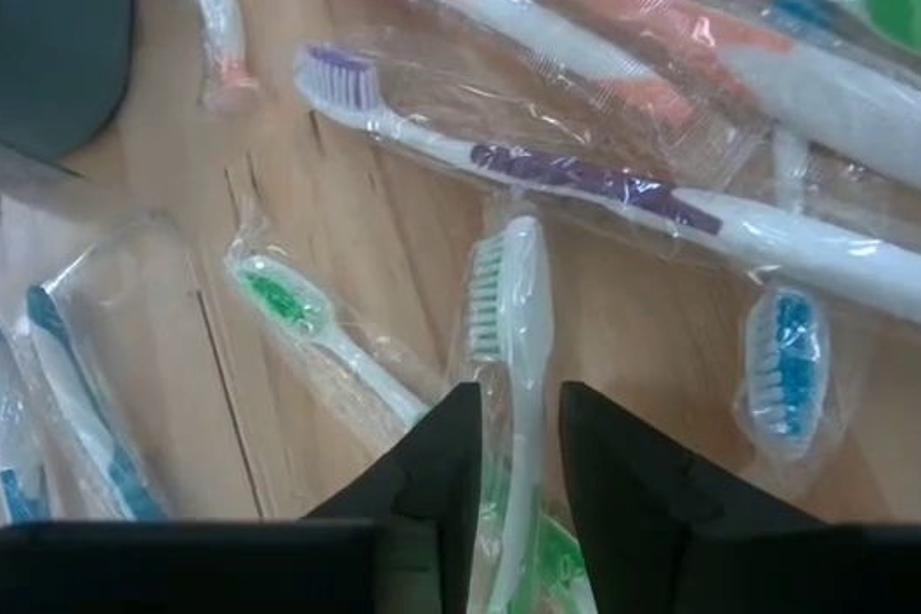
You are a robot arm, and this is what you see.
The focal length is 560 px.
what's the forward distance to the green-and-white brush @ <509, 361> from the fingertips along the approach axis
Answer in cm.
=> 1.4 cm
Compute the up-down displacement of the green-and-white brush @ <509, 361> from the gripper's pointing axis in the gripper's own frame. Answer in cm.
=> 0.3 cm up
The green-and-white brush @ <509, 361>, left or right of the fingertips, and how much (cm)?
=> 0.3 cm to the left
